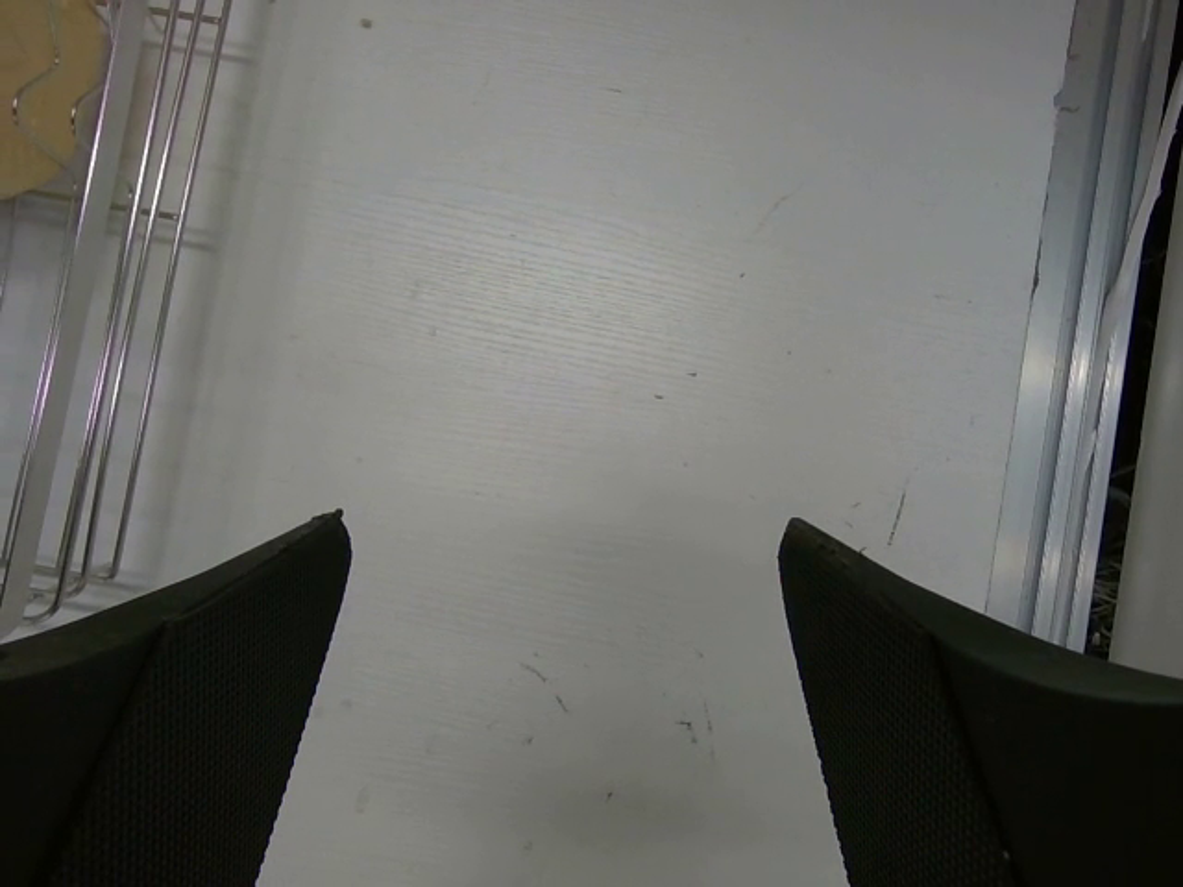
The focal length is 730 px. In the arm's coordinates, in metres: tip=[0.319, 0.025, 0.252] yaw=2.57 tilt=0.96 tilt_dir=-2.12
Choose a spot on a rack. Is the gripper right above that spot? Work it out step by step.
Rack: pixel (93, 241)
Going straight down, the gripper lands at: (591, 518)
Offset right in the picture ≈ -0.280 m
Offset up in the picture ≈ 0.150 m
Picture right, in the arm's axes = (cos(yaw), sin(yaw)) = (cos(2.57), sin(2.57)) = (-0.841, 0.541)
Picture up, in the arm's axes = (-sin(yaw), cos(yaw)) = (-0.541, -0.841)
Move = offset right × picture right + offset up × picture up = -0.280 × (-0.841, 0.541) + 0.150 × (-0.541, -0.841) = (0.154, -0.278) m
New position = tip + move = (0.319, 0.025) + (0.154, -0.278) = (0.473, -0.253) m
Distance to move = √(0.154² + (-0.278)²) = 0.318 m
Lined up (within 0.02 m)? 0.318 ≥ 0.02, so no
